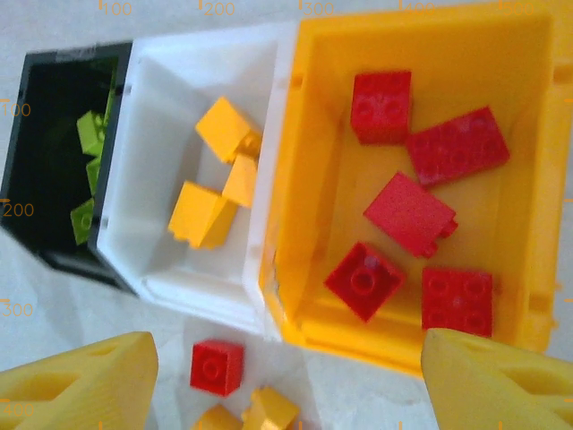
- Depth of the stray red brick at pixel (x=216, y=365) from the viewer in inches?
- 9.7 in
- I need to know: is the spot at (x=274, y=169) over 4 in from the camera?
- Yes
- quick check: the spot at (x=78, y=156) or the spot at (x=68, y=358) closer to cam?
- The spot at (x=68, y=358)
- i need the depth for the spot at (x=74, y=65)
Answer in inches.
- 10.4 in
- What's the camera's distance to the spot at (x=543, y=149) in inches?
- 5.3 in
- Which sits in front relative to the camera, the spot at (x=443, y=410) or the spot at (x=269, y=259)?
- The spot at (x=443, y=410)
